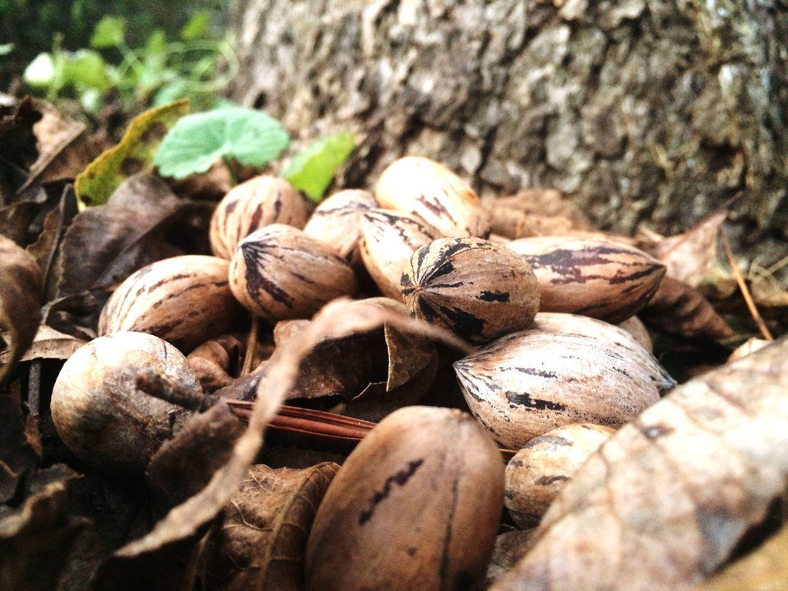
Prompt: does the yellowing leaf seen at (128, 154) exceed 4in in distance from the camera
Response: yes

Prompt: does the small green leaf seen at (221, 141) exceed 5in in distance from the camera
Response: yes

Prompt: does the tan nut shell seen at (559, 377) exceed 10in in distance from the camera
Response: no

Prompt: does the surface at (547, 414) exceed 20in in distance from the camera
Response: no

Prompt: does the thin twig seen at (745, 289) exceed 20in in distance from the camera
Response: no

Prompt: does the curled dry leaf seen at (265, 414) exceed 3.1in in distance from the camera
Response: yes

